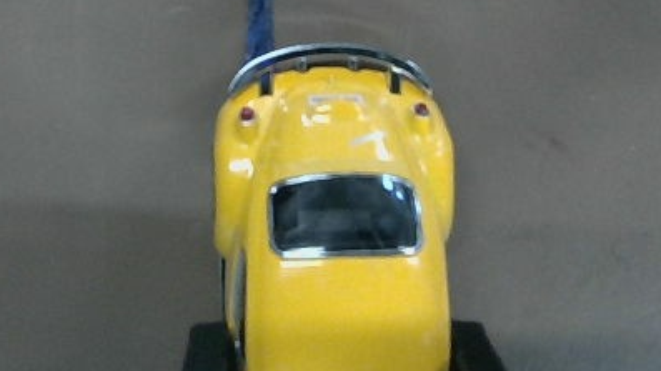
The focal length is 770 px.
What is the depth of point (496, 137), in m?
0.173
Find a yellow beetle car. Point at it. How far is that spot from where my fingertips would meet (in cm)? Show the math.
Where the fingertips would meet: pixel (335, 370), depth ≈ 16.0 cm
Yellow beetle car: pixel (332, 133), depth ≈ 14.1 cm
Ahead = object depth − fingertip depth = 14.1 − 16.0 = -1.9 cm
Right of the fingertips ≈ -0.2 cm
Down from the fingertips ≈ -5.0 cm
Total distance = √(ahead² + right² + down²) = √((-1.9)² + (-0.2)² + (-5.0)²) = 5.4 cm
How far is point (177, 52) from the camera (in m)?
0.167
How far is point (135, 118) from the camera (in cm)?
16.9
